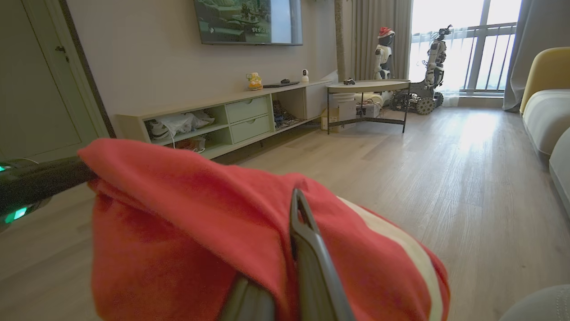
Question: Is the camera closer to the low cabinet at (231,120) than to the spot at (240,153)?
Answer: Yes.

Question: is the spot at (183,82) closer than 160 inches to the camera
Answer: Yes.

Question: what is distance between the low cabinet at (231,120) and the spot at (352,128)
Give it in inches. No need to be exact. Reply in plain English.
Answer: The Euclidean distance from the low cabinet at (231,120) to the spot at (352,128) measures 54 inches.

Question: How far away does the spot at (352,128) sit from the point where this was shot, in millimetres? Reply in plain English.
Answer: The spot at (352,128) lies at roughly 2449 millimetres from the camera.

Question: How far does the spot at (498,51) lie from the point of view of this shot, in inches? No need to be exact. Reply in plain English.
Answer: Measured from the camera, the spot at (498,51) is 105 inches away.

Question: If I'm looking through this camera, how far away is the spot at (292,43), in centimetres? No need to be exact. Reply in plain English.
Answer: The spot at (292,43) sits 237 centimetres from the camera.

